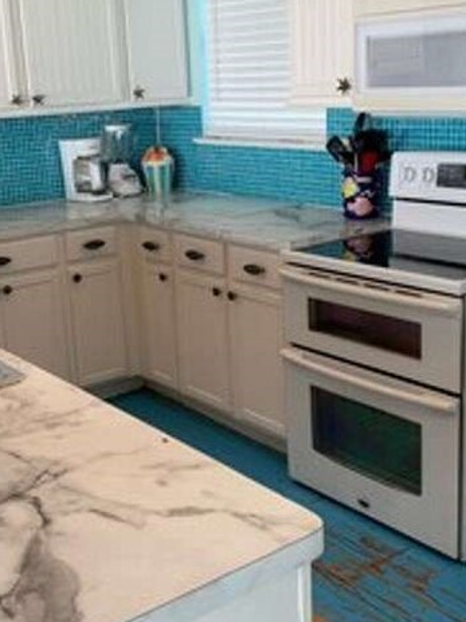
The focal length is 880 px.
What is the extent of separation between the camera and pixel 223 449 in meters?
3.63

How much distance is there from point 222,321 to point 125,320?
0.65 meters

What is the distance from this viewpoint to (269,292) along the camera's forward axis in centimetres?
331

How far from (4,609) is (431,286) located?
1.84 metres

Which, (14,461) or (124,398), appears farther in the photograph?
(124,398)

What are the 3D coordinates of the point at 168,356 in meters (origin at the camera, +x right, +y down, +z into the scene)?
(-0.29, 0.21, 3.96)

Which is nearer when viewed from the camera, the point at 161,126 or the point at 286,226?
the point at 286,226

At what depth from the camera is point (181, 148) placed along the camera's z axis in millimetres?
4514

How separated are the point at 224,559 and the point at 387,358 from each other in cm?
177

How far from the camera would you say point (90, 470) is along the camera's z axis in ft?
4.38

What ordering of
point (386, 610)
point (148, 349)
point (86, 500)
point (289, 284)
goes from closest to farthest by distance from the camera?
point (86, 500) < point (386, 610) < point (289, 284) < point (148, 349)

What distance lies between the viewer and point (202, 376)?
3773mm

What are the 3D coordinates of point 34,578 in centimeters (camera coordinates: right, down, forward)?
(-24, 32, 105)

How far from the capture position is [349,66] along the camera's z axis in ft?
10.2

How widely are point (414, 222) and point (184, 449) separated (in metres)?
2.04

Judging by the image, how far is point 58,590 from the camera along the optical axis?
3.35 ft

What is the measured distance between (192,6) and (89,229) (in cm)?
128

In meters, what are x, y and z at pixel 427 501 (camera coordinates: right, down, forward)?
(0.60, 0.59, 2.75)

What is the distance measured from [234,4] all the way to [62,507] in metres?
3.31

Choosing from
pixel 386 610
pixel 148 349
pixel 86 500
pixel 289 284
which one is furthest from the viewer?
pixel 148 349

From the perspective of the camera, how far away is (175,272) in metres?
3.77

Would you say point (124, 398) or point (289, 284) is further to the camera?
point (124, 398)

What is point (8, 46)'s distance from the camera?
3.77m
